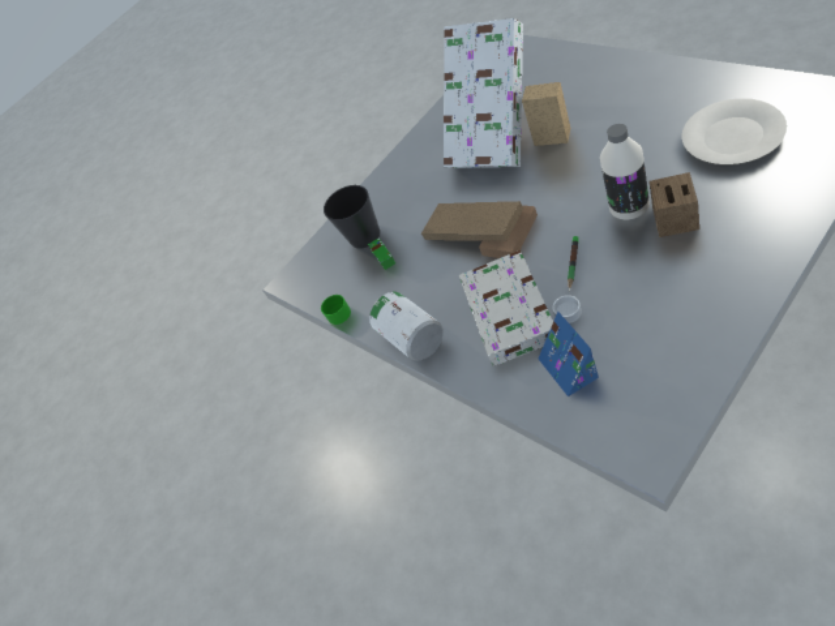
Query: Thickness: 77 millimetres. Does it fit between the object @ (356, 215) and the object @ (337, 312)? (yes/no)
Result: Yes
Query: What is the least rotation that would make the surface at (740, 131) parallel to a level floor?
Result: 0 degrees
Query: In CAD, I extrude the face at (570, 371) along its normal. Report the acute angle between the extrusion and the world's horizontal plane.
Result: 34 degrees
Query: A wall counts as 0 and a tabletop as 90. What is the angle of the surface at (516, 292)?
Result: 90 degrees
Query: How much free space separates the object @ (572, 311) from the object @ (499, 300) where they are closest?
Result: 8 millimetres
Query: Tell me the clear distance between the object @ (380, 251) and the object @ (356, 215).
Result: 15 millimetres
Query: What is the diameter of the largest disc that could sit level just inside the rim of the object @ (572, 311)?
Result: 38 millimetres
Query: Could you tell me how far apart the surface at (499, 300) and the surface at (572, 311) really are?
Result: 115 millimetres
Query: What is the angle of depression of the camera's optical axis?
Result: 47 degrees
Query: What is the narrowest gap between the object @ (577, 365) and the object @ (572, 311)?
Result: 31 millimetres
